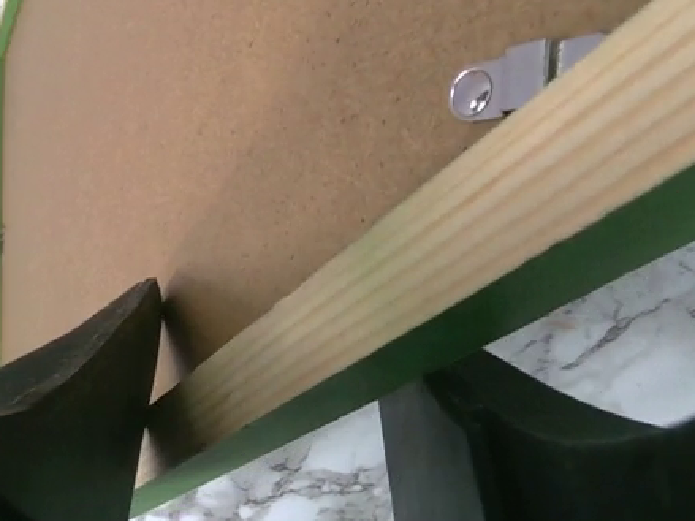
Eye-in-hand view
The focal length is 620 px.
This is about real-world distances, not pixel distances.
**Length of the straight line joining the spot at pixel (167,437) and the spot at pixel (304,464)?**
Approximately 0.235 meters.

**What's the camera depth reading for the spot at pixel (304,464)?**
Approximately 0.346 meters.

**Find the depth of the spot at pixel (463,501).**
Approximately 0.078 meters.

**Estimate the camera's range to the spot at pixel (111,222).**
Approximately 0.190 meters.

